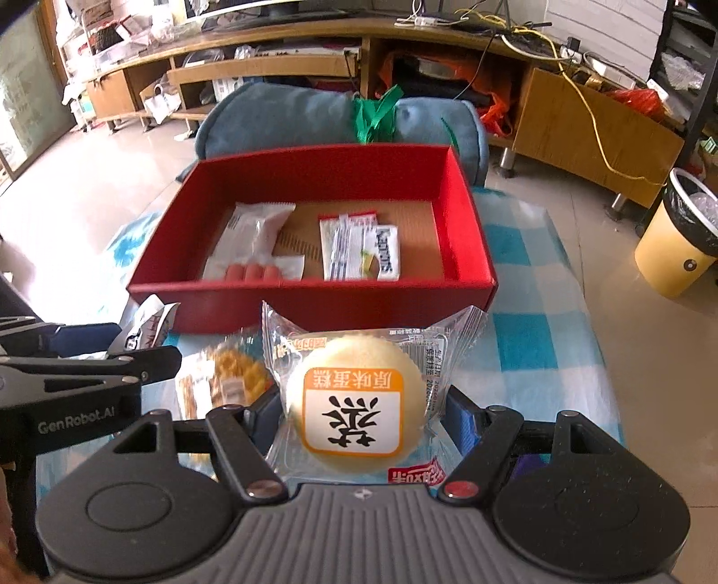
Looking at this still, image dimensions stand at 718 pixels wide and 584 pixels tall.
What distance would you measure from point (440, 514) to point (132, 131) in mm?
1840

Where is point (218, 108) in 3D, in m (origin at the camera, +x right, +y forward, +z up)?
(-0.166, 0.332, 0.221)

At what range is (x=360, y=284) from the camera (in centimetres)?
20.9

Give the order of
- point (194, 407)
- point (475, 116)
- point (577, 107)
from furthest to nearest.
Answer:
point (577, 107)
point (475, 116)
point (194, 407)

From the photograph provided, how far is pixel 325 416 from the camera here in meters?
0.099

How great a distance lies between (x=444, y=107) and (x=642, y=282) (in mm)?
701

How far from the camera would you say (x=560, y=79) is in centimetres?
51.6

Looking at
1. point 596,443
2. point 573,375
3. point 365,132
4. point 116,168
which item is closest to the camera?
point 596,443

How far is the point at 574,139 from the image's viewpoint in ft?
1.973

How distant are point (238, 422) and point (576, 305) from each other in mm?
305

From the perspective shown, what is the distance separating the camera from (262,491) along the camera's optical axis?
53 millimetres

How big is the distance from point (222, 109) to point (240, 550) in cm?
41.8

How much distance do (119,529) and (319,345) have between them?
86 mm

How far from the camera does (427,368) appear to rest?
0.109 m

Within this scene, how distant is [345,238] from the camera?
28.7 centimetres

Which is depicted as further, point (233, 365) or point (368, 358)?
point (233, 365)

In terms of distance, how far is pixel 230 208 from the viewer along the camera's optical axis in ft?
1.199

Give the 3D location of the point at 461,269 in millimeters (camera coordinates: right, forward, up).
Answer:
(86, 274, 19)

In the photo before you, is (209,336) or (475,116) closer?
(209,336)

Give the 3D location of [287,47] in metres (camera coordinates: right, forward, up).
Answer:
(-0.191, 0.709, 0.658)

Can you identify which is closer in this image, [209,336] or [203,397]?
[203,397]

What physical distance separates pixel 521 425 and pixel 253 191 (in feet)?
1.152

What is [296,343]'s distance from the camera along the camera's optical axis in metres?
0.118
